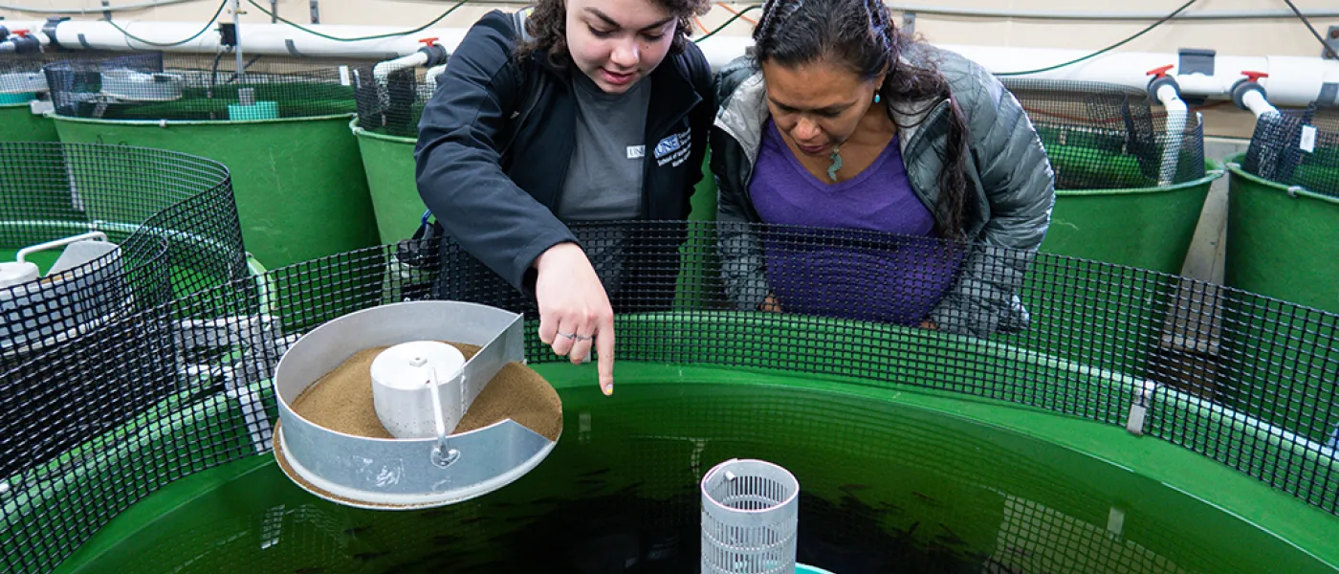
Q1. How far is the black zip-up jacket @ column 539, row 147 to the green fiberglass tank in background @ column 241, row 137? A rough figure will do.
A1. roughly 214 cm

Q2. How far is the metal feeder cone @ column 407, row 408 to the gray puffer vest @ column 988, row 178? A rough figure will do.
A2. roughly 105 cm

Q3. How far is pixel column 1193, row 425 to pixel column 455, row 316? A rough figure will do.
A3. roughly 112 cm

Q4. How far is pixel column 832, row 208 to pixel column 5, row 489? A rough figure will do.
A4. roughly 132 cm

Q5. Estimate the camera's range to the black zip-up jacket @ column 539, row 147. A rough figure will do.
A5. Somewhere near 167 cm.

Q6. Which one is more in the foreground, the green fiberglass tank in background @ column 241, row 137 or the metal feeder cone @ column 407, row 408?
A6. Pretty sure it's the metal feeder cone.

